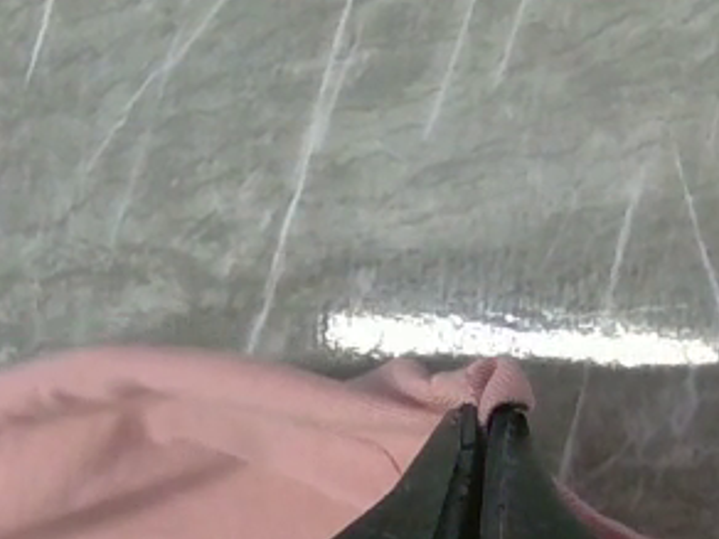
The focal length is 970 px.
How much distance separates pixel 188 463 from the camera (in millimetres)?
322

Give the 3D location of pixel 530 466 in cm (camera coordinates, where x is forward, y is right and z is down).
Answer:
(11.5, 2.1, 2.4)

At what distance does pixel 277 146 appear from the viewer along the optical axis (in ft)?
1.06

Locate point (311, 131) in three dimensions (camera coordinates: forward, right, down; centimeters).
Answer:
(31.4, -1.4, -4.3)

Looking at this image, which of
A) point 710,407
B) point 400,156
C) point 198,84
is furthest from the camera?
point 198,84

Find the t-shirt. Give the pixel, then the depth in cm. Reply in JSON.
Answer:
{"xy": [112, 466], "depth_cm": 33.9}

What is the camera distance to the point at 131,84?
0.37 m

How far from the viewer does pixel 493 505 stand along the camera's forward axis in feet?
0.33

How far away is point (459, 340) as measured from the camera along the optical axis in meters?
0.28

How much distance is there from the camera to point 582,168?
0.26m

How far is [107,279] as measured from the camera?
1.205 feet

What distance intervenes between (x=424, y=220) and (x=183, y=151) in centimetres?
10.4

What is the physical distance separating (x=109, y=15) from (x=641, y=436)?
0.831 feet

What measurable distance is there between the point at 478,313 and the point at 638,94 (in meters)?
0.07

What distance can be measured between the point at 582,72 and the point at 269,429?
5.55 inches

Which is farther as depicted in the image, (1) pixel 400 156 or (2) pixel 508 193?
(1) pixel 400 156

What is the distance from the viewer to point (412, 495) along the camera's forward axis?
0.11 meters

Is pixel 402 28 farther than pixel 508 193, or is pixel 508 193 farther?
pixel 402 28
